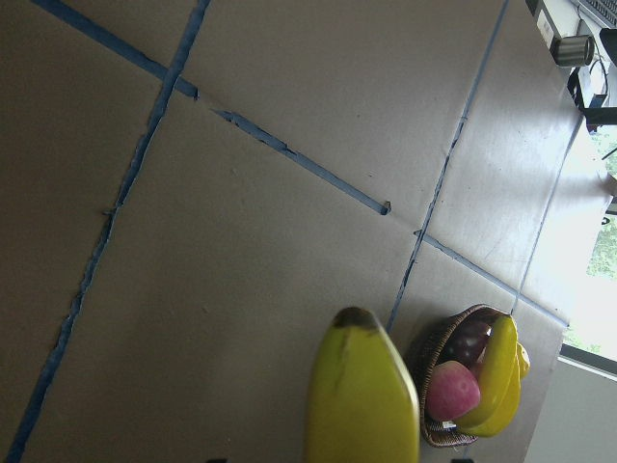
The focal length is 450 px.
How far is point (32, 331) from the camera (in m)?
0.305
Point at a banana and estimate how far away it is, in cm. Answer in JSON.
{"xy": [499, 356], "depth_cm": 64.5}
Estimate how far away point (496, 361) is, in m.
0.644
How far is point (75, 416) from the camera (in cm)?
33.5
